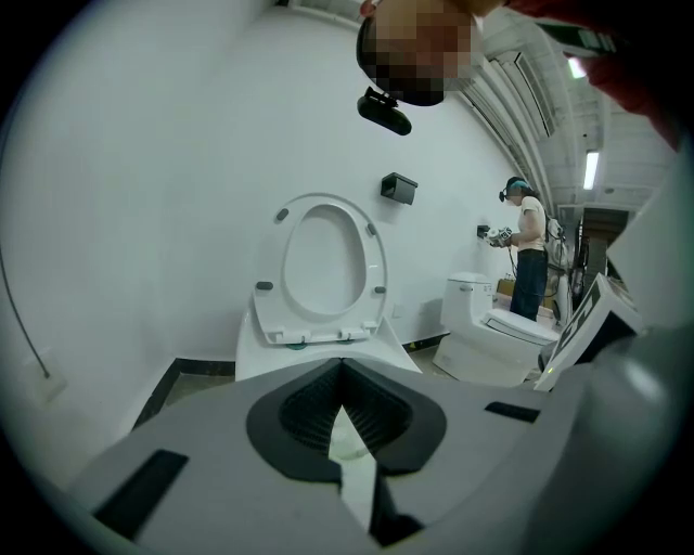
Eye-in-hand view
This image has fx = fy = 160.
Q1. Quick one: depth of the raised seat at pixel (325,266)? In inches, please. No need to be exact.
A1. 17 inches

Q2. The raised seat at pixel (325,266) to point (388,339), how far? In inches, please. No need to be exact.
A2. 11 inches

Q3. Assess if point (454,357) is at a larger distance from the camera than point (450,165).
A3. No

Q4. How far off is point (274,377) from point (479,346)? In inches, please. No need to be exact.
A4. 39 inches

